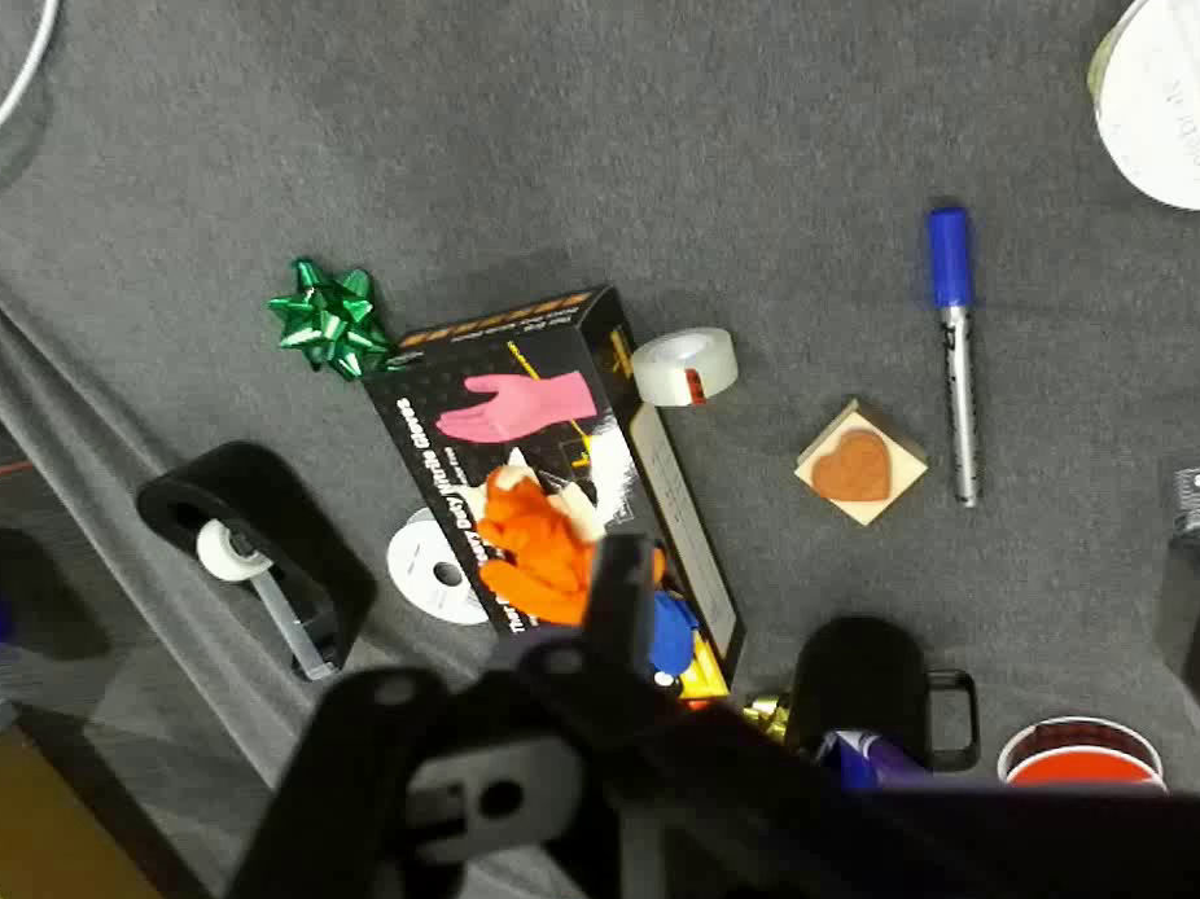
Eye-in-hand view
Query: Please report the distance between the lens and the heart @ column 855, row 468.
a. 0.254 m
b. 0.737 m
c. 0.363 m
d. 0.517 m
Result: d
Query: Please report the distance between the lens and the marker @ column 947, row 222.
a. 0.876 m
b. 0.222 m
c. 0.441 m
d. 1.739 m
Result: c
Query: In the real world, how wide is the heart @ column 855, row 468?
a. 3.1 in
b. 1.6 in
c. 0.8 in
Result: b
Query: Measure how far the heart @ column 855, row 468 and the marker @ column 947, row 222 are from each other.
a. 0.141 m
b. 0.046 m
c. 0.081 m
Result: a
